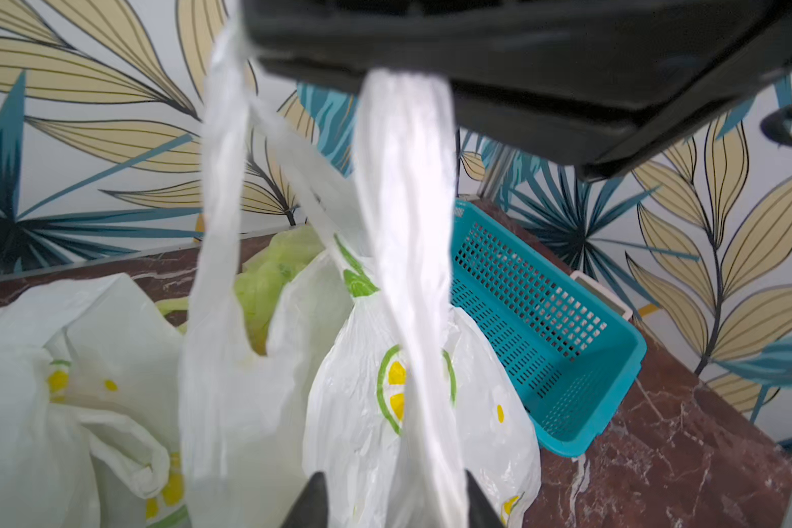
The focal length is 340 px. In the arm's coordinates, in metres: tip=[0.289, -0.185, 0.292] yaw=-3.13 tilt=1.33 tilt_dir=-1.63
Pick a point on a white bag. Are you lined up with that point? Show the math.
White bag: at (32, 521)
Going straight down, the gripper lands at: (390, 483)
Error right in the picture ≈ -0.172 m
Error up in the picture ≈ 0.029 m (as if seen from straight overhead; perspective puts the point's pixel below the landing spot)
Picture right, in the arm's axes = (cos(yaw), sin(yaw)) = (cos(-3.13), sin(-3.13)) = (-1.000, -0.012)
Picture up, in the arm's axes = (-sin(yaw), cos(yaw)) = (0.012, -1.000)
Move = error right × picture right + error up × picture up = -0.172 × (-1.000, -0.012) + 0.029 × (0.012, -1.000) = (0.172, -0.027) m
New position = tip + move = (0.289, -0.185) + (0.172, -0.027) = (0.461, -0.212) m
Distance to move = √(0.172² + (-0.027)²) = 0.174 m
Lined up (within 0.02 m)? 0.174 ≥ 0.02, so no
